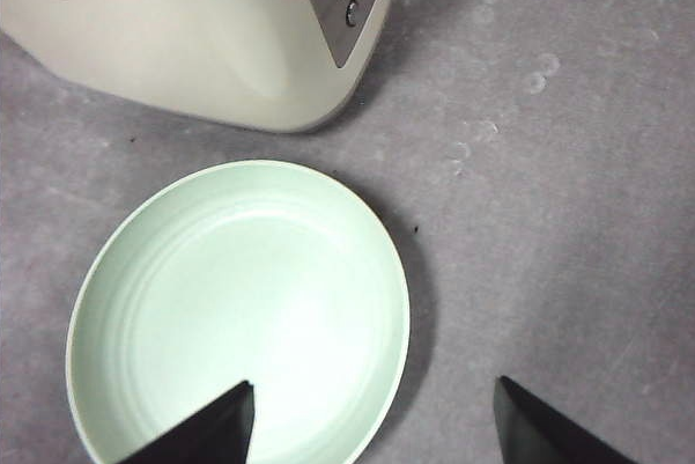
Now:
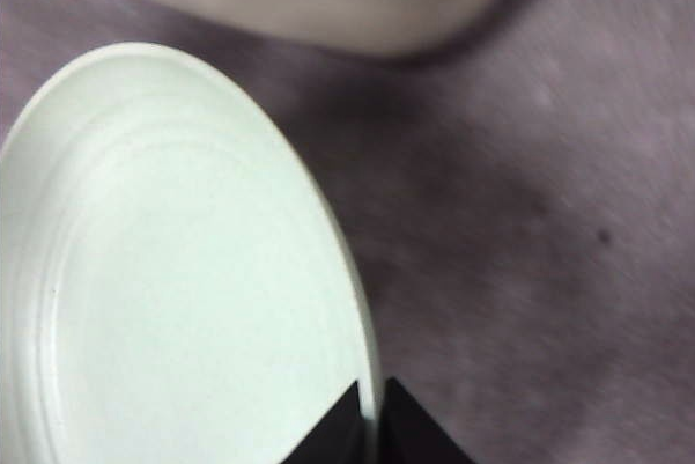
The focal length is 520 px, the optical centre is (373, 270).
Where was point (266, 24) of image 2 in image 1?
[204, 108]
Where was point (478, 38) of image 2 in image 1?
[339, 121]
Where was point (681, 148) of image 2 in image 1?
[452, 179]
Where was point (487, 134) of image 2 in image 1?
[348, 175]
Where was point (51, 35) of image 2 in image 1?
[13, 114]
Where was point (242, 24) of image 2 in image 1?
[185, 108]
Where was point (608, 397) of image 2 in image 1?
[424, 316]
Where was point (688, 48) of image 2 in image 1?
[452, 127]
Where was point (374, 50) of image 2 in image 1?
[276, 124]
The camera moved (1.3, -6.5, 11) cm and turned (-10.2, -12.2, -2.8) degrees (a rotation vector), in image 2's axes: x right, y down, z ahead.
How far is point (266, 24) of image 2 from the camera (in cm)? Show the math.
In image 1: (204, 108)
Lens distortion: small
Without the rotation = (204, 108) rotated by (10.2, 12.2, 2.8) degrees = (323, 3)
Disparity in x = 323 - 266 = 57 px
Pixels from centre = 323 - 373 = -50 px
Depth = (focal length · move right - pixels from centre · move ahead) / disparity = (520 · 1.3 - (-50) · 11) / 57 = (676 - (-550)) / 57 = 1226 / 57 = 21.5 cm
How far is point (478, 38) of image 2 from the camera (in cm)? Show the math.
In image 1: (339, 121)
Lens distortion: small
Without the rotation = (339, 121) rotated by (10.2, 12.2, 2.8) degrees = (463, 13)
Disparity in y = 13 - 38 = -25 px
Pixels from centre = 13 - 270 = -257 px
Depth = (focal length · move down - pixels from centre · move ahead) / disparity = (520 · (-6.5) - (-257) · 11) / (-25) = (-3380 - (-2827)) / (-25) = -553 / (-25) = 22.1 cm
